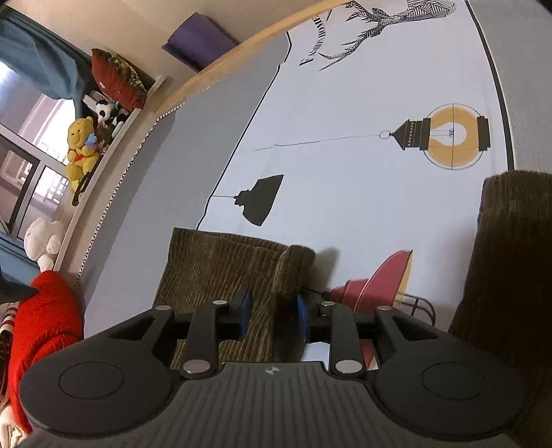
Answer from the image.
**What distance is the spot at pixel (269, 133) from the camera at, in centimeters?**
Around 31 cm.

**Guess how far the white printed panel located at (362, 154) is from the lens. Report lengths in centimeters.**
Around 20 cm.

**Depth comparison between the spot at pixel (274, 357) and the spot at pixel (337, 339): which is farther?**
The spot at pixel (274, 357).

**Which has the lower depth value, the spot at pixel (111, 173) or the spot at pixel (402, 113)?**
The spot at pixel (402, 113).

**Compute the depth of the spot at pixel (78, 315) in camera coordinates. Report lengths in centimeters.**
Around 61 cm.

